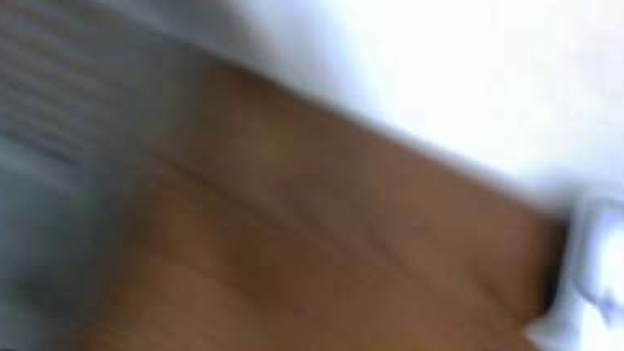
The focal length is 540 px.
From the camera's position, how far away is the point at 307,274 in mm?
454

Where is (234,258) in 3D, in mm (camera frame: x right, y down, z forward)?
(-66, 70, 442)

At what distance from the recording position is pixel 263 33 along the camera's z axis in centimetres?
46.3

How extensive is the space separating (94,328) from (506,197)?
1.317 ft

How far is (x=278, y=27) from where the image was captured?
452 mm

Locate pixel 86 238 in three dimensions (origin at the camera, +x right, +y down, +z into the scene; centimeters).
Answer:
(-17.6, 4.9, 39.6)

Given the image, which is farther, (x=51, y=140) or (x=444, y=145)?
(x=444, y=145)

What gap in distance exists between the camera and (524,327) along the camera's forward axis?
1.610ft

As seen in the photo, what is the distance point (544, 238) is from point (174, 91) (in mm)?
381

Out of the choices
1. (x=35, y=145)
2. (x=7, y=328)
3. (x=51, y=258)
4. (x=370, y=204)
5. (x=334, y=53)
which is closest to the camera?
(x=7, y=328)

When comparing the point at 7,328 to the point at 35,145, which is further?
the point at 35,145

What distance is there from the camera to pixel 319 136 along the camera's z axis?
520 mm

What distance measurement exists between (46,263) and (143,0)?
10.17 inches

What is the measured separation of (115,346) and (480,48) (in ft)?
1.146

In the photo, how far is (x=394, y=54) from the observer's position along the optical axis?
439mm

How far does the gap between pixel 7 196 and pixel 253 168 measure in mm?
207

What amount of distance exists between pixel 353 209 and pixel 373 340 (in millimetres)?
117

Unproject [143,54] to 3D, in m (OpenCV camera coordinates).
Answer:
(-0.163, -0.117, 0.503)

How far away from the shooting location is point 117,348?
383 mm

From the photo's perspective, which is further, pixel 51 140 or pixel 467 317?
pixel 467 317

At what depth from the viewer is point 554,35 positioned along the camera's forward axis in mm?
384

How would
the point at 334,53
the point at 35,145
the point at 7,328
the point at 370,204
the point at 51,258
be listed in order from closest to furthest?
the point at 7,328 → the point at 51,258 → the point at 35,145 → the point at 334,53 → the point at 370,204

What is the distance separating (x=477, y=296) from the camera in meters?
0.491
